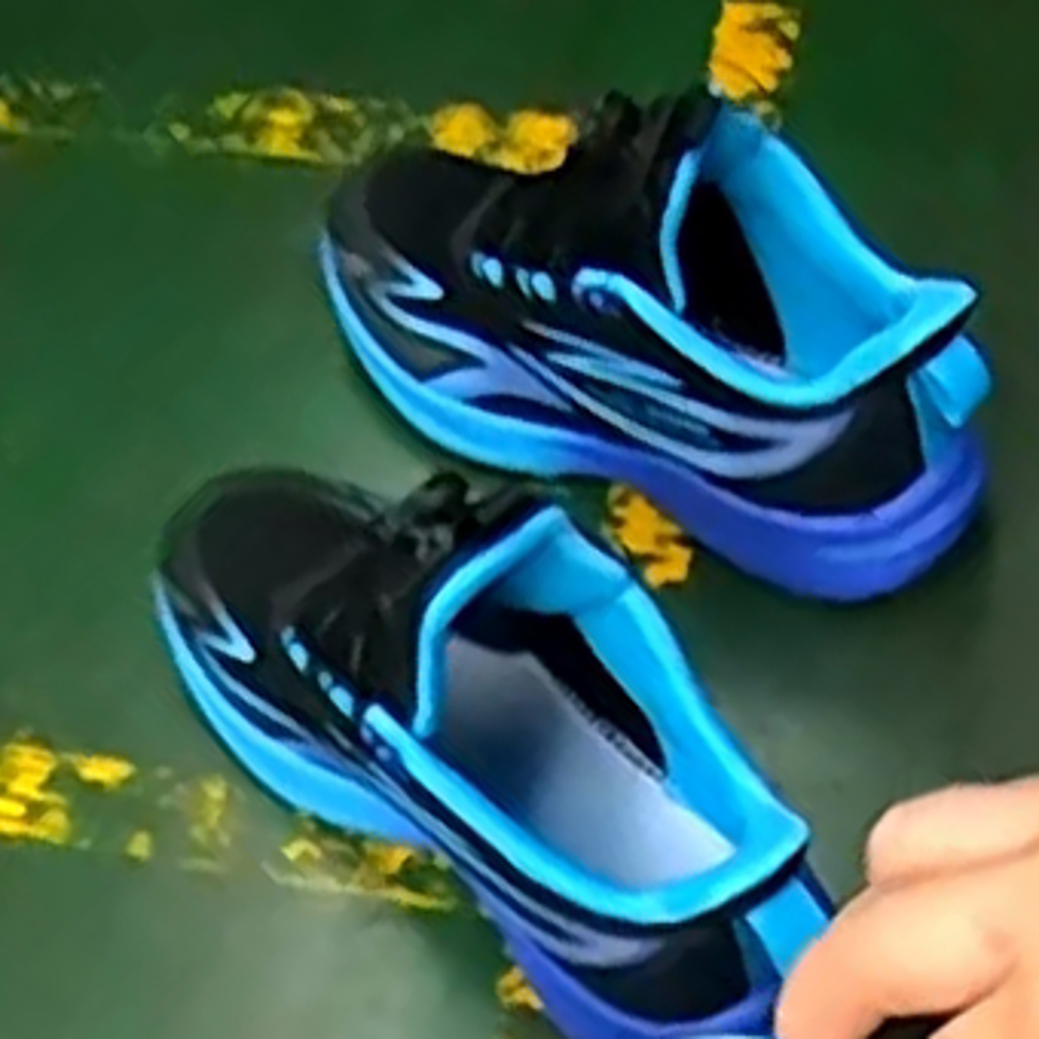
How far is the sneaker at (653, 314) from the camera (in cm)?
62.1
